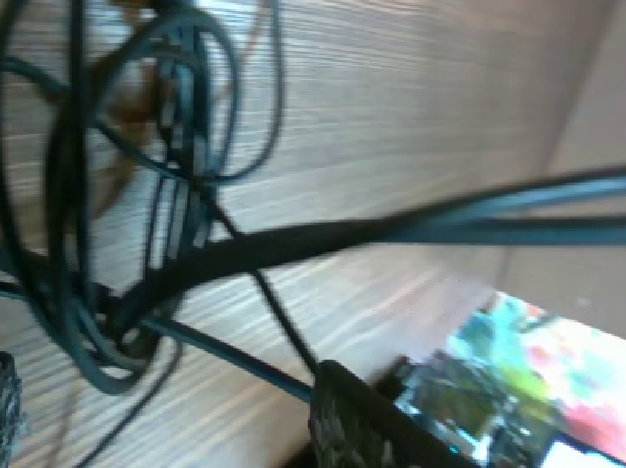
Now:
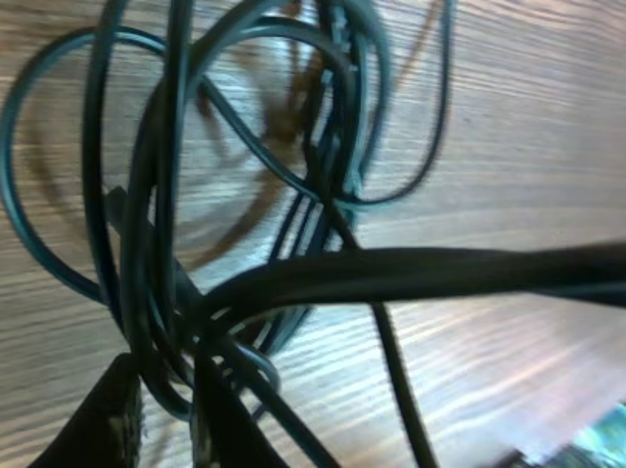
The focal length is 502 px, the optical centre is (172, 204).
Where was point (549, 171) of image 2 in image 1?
[409, 126]
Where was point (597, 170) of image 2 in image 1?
[444, 122]
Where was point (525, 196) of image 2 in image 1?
[392, 147]
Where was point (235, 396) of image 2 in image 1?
on the gripper
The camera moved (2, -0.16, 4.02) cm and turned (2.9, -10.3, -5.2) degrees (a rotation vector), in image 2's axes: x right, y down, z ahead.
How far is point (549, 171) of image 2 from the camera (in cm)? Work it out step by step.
Match in image 1: (409, 126)
Lens distortion: too large to triangulate
Estimated depth ≈ 26.2 cm
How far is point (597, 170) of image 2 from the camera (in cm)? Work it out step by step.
Match in image 1: (444, 122)
Lens distortion: too large to triangulate
Estimated depth ≈ 29.6 cm
